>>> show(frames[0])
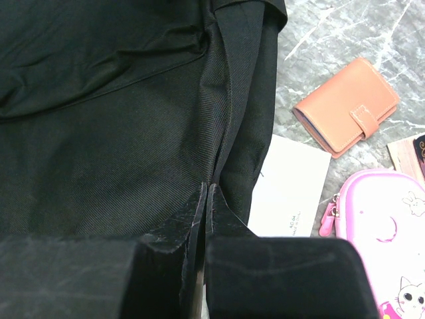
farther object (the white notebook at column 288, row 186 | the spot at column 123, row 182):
The white notebook at column 288, row 186.
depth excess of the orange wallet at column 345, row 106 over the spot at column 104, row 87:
50 mm.
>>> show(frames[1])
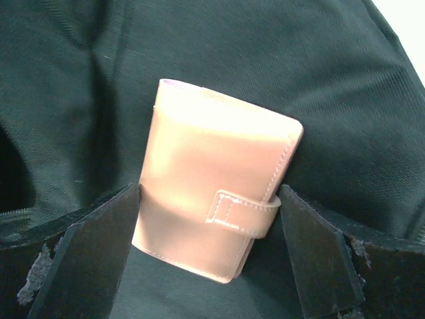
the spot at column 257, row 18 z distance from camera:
121 mm.
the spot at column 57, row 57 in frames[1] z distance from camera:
112 mm.
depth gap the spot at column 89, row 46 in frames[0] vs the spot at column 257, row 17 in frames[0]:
60 mm.
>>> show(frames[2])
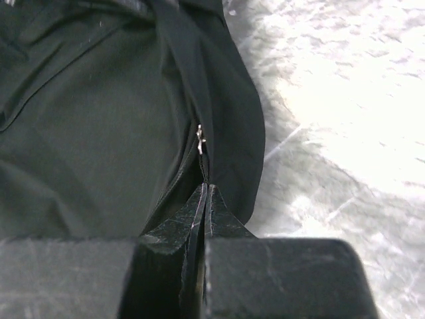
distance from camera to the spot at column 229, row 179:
178 mm.
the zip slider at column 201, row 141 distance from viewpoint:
161 mm.
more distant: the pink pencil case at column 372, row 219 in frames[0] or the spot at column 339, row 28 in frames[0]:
The spot at column 339, row 28 in frames[0].
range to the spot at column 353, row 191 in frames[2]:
219 mm.
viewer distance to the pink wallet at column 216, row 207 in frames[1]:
141 mm.
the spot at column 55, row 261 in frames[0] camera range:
32 mm.
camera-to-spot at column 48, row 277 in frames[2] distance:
31 mm.
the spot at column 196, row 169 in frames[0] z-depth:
193 mm.
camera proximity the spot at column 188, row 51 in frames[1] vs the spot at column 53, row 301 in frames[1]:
The spot at column 53, row 301 in frames[1].
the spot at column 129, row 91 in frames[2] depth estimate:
216 mm.
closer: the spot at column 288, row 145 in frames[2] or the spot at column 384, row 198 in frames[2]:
The spot at column 384, row 198 in frames[2].
